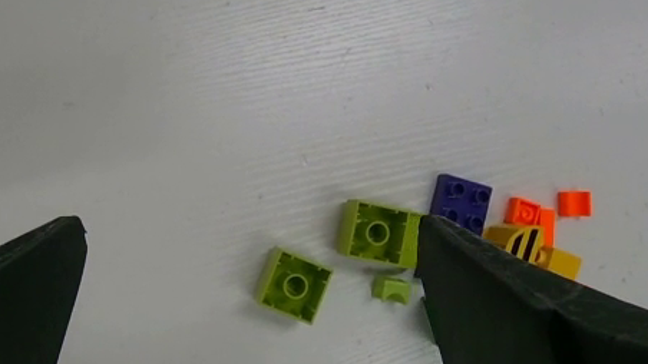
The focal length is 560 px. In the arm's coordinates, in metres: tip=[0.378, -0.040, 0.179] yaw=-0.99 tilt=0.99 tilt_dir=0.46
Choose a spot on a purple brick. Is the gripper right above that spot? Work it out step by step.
Purple brick: pixel (460, 199)
Spot straight below the gripper: (209, 223)
Error right in the picture ≈ 0.146 m
Error up in the picture ≈ 0.012 m
Picture right, in the arm's axes = (cos(yaw), sin(yaw)) = (cos(-0.99), sin(-0.99)) = (0.549, -0.836)
Picture up, in the arm's axes = (-sin(yaw), cos(yaw)) = (0.836, 0.549)
Move = error right * picture right + error up * picture up = 0.146 * (0.549, -0.836) + 0.012 * (0.836, 0.549) = (0.090, -0.115) m
New position = tip + move = (0.378, -0.040) + (0.090, -0.115) = (0.468, -0.155) m
Length of the move = sqrt(0.090^2 + (-0.115)^2) = 0.146 m
Lined up (within 0.02 m)? 0.146 >= 0.02, so no
